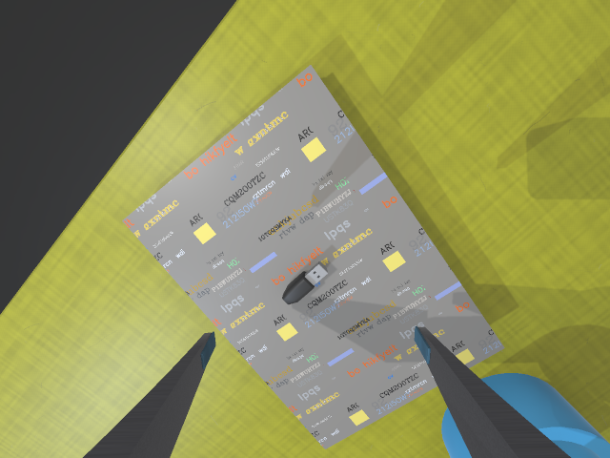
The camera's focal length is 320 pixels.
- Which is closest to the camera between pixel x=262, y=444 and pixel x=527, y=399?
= pixel x=527, y=399
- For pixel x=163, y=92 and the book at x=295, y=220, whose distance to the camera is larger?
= pixel x=163, y=92
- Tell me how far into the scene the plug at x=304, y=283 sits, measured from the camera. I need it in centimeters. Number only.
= 19.0
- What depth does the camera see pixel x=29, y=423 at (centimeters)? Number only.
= 26.6
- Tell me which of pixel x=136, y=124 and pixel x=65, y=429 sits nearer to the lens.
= pixel x=65, y=429
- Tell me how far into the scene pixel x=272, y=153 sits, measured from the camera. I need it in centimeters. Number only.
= 18.5
